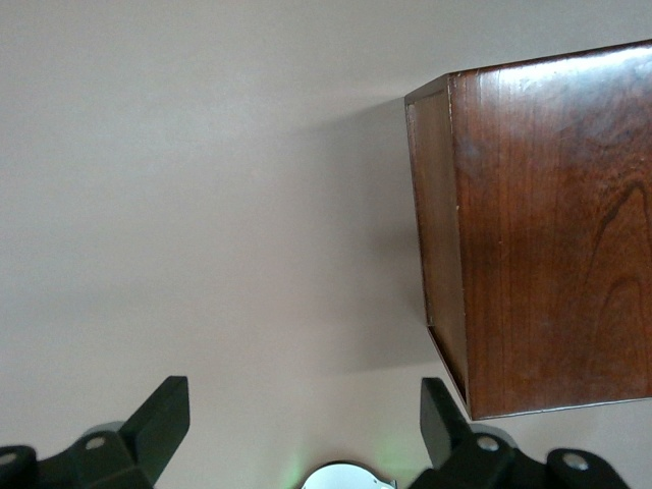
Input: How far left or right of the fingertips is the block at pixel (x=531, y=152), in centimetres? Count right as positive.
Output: 18.4
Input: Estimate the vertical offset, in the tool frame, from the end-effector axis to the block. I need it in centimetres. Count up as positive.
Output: 13.0
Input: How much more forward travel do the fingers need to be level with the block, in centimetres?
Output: 18.7
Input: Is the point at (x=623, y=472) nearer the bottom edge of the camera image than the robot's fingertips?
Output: yes
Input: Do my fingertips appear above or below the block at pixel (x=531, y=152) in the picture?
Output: below
